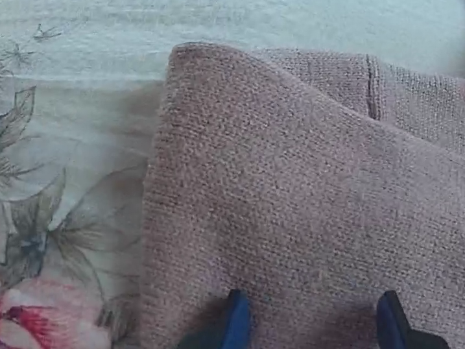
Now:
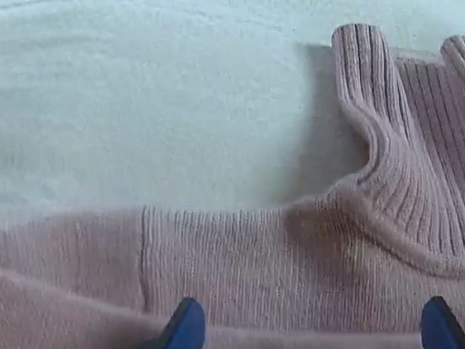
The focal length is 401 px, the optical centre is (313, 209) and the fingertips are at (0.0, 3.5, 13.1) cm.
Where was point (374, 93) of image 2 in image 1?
out of view
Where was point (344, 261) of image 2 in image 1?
out of view
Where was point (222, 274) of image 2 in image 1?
[428, 115]
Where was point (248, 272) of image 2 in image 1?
[447, 119]
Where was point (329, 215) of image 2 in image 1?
out of view
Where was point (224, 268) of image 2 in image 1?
[429, 112]
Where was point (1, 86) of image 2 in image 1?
out of view
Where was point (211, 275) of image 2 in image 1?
[420, 114]
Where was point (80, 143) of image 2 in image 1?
[294, 14]
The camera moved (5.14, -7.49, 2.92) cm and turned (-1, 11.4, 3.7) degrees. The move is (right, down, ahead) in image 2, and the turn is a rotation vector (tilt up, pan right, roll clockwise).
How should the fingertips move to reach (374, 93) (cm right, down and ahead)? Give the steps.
In image 1: out of view, so can't triangulate
Depth by eye ≈ 21.2 cm
Right of the camera ≈ 3.4 cm
Down from the camera ≈ -6.4 cm
Offset = (right, down, depth) − fingertips = (3.4, -6.4, 21.2) − (0.0, 3.5, 13.1) = (3.4, -9.9, 8.1) cm
Is that point where the fingertips would close? no
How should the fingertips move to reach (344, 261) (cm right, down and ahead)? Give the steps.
In image 1: out of view, so can't triangulate
Depth by eye ≈ 16.6 cm
Right of the camera = (x − centre x) × depth / focal length = (344 − 313) × 16.6 / 401 = 1.3 cm
Down from the camera = (y − centre y) × depth / focal length = (261 − 209) × 16.6 / 401 = 2.2 cm
Offset = (right, down, depth) − fingertips = (1.3, 2.2, 16.6) − (0.0, 3.5, 13.1) = (1.3, -1.3, 3.5) cm
Is that point where the fingertips would close? no
